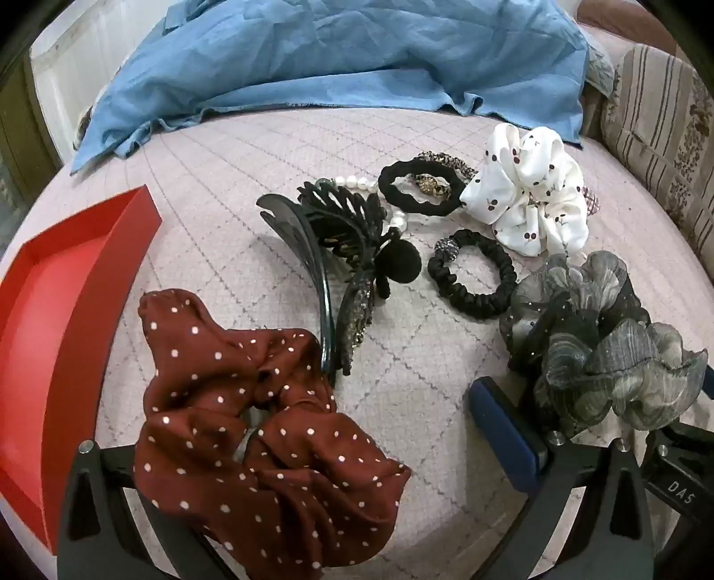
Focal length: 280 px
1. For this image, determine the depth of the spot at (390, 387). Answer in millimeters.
Approximately 108 millimeters
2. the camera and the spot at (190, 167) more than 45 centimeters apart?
No
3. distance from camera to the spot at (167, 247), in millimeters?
Approximately 154 millimeters
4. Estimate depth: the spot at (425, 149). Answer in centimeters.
Approximately 22.3 centimeters
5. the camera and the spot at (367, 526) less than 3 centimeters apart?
No
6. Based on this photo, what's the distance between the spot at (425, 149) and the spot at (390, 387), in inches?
Approximately 8.5 inches
